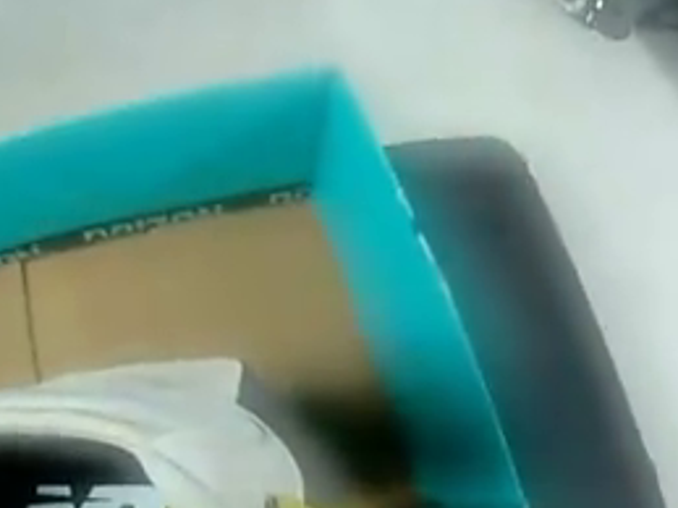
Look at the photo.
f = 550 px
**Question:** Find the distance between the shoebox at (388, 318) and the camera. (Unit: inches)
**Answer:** 14.6

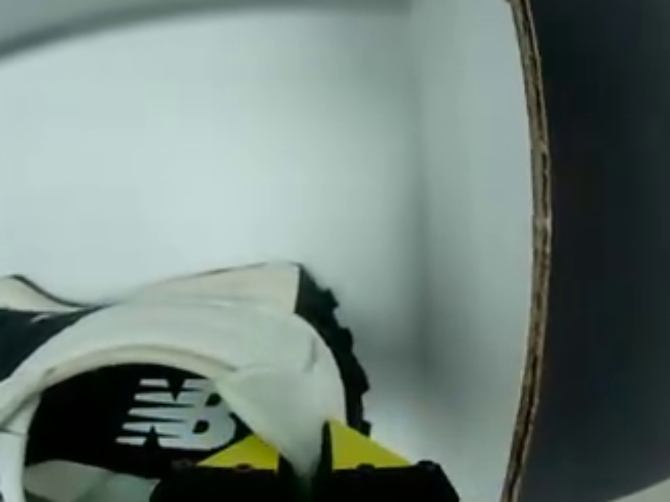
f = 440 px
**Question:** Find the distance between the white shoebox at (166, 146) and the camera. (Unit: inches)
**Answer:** 7.5

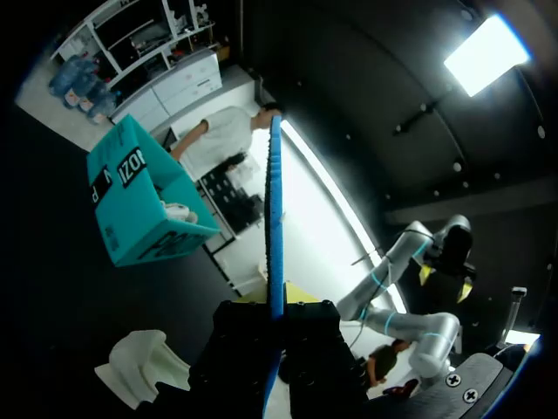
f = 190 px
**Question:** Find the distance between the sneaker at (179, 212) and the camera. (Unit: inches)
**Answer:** 16.7

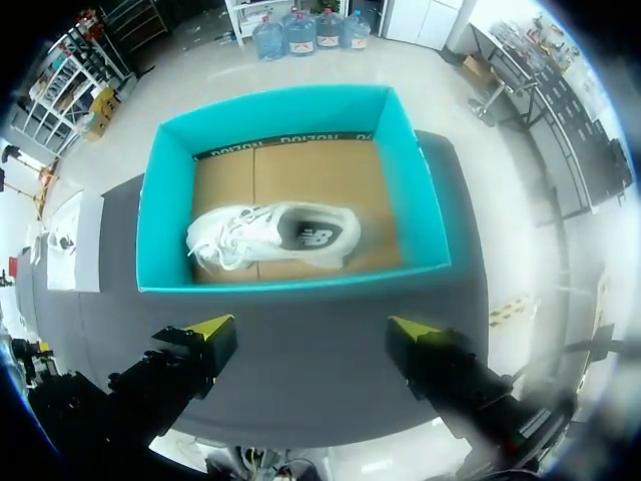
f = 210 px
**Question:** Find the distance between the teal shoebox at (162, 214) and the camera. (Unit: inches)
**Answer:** 11.1

